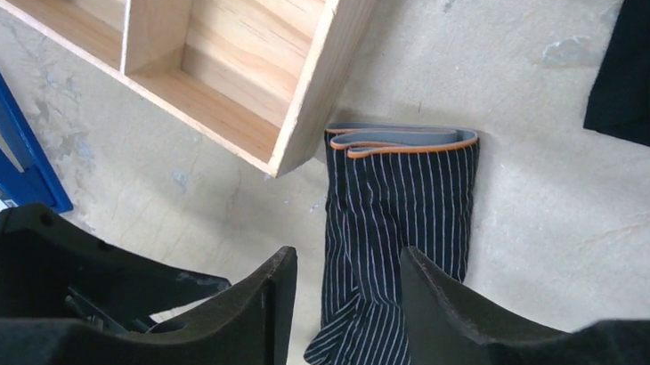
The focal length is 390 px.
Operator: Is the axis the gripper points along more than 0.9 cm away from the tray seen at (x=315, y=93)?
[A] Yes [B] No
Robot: A
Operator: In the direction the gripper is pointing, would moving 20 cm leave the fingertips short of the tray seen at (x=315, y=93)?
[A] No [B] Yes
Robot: A
